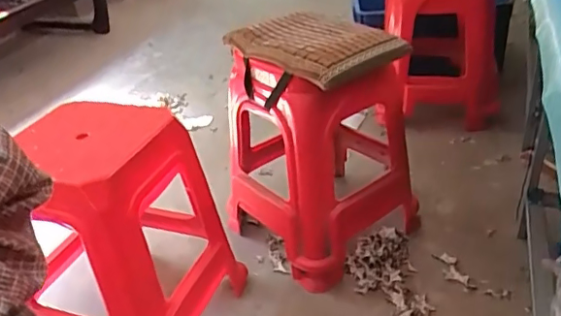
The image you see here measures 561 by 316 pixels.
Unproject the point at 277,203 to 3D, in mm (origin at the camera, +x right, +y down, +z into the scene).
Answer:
(-8, 107, 1285)

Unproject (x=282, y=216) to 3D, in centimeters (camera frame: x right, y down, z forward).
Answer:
(0.6, 13.9, 127.9)

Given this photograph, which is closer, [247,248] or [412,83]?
[247,248]

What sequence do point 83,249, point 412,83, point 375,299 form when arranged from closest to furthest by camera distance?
point 83,249, point 375,299, point 412,83

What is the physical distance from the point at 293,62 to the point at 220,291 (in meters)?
0.567

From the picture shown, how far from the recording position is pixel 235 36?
4.215 feet

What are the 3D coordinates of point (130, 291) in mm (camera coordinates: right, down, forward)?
(-275, 245, 990)

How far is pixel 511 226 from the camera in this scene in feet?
4.468

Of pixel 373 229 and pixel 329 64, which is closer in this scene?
pixel 329 64

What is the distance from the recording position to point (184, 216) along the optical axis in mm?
1312

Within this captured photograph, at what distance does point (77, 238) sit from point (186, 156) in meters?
0.262

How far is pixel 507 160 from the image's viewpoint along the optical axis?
5.472ft

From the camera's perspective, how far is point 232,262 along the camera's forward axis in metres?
1.293

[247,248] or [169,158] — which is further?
[247,248]

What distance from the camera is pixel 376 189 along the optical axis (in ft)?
4.269

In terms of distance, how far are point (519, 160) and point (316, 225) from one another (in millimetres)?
721

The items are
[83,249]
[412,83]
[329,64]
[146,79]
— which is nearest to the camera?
[83,249]

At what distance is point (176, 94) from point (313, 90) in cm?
136.5

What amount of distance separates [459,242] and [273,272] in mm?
467

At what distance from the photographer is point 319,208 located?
1.246m

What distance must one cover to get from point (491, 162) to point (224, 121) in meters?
0.933

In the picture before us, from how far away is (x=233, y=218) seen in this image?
1.510 m

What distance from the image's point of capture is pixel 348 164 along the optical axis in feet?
5.448
